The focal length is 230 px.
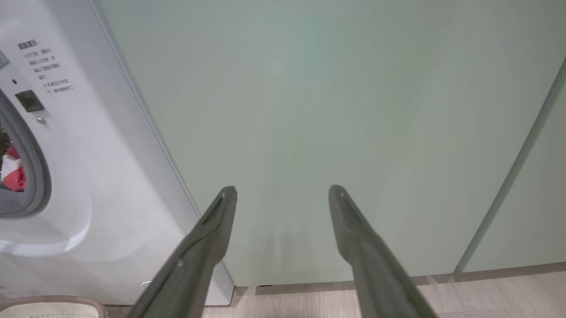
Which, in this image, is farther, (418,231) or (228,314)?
(228,314)

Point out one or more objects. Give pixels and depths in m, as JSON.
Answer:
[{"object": "cabinet", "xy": [356, 103], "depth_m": 0.240}]

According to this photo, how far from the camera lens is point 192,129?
257mm

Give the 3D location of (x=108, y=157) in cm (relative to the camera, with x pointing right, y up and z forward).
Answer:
(-20.0, 0.1, 26.1)

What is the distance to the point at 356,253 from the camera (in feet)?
0.247

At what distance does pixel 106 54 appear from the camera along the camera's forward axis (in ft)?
0.716

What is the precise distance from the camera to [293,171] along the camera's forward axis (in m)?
0.288

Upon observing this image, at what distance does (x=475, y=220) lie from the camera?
0.337m

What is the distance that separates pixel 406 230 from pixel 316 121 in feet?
0.775

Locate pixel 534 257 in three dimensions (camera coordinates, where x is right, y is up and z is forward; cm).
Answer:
(46.3, -17.9, 38.9)

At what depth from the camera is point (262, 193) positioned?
308 millimetres

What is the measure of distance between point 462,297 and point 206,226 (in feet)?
2.024

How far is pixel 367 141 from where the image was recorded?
26.4 centimetres

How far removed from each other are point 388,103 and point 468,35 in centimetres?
8.5

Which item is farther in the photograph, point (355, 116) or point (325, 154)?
point (325, 154)

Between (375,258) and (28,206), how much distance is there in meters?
0.520

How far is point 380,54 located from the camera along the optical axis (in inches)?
8.43

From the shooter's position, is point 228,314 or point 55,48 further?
point 228,314
